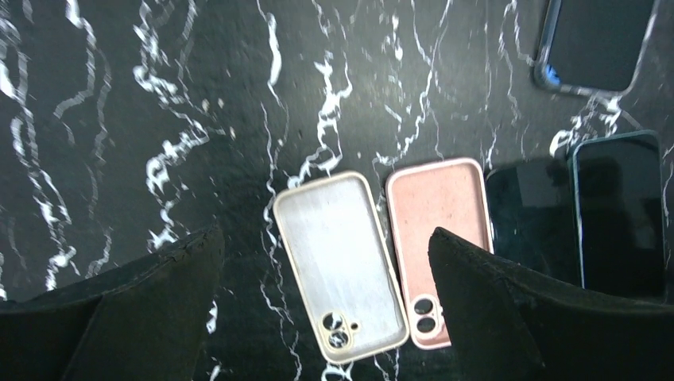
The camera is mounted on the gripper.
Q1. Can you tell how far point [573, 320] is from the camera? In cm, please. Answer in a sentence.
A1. The range from the camera to point [573, 320] is 6 centimetres.

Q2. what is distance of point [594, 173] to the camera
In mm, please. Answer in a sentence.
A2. Looking through the camera, point [594, 173] is about 273 millimetres away.

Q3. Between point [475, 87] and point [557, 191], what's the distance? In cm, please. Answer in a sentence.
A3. Point [475, 87] and point [557, 191] are 11 centimetres apart.

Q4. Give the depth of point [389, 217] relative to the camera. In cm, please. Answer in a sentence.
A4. The estimated depth of point [389, 217] from the camera is 27 centimetres.

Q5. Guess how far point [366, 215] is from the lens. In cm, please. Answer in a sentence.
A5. In this image, the depth of point [366, 215] is roughly 27 centimetres.

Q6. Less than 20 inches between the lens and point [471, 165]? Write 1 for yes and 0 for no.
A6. 1

